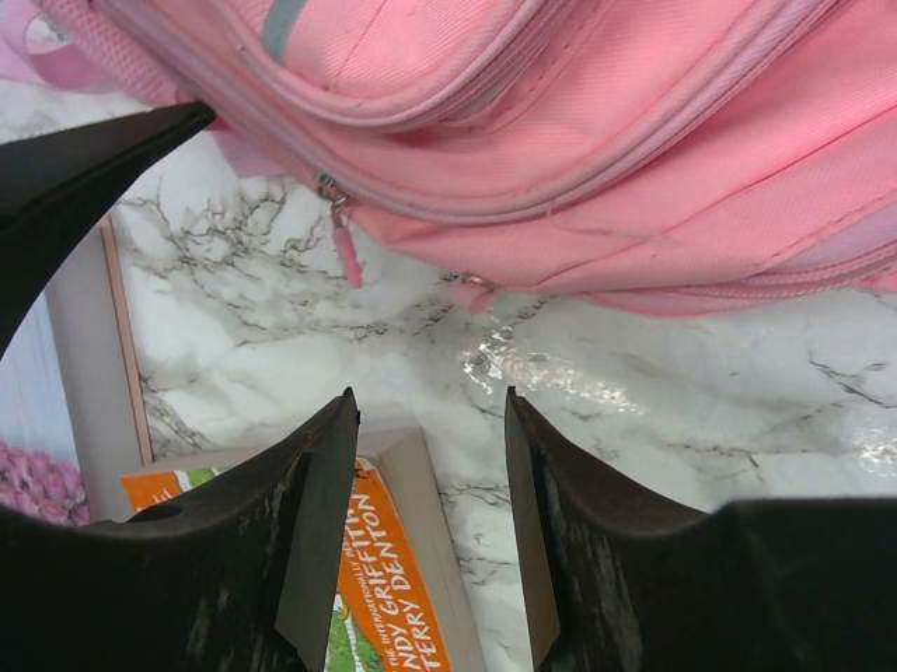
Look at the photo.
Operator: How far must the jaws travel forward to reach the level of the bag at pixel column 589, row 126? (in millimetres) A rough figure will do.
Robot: 39 millimeters.
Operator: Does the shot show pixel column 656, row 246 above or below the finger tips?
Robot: Above.
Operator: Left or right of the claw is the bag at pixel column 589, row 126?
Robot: Right.
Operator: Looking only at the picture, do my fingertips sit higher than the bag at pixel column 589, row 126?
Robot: No.
